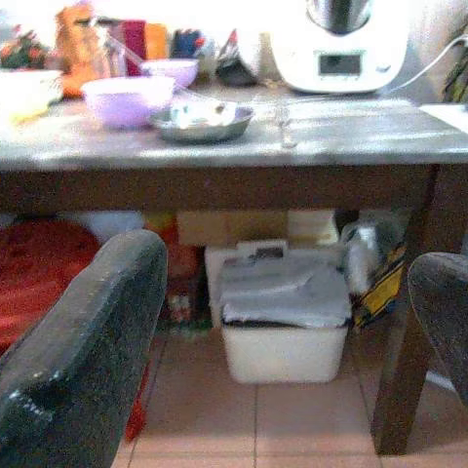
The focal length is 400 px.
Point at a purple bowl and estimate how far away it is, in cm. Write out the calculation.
Position in the image: (180, 68)
Edges: (143, 73), (196, 73)
Size in the image = 196 − 143 = 53 px
Actual size ≈ 12.0 cm
Depth = focal length × actual size / size in the image = 400 × 12.0 / 53 = 90.6 cm
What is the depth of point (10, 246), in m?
0.82
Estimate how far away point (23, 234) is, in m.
0.86
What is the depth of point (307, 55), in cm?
84.6
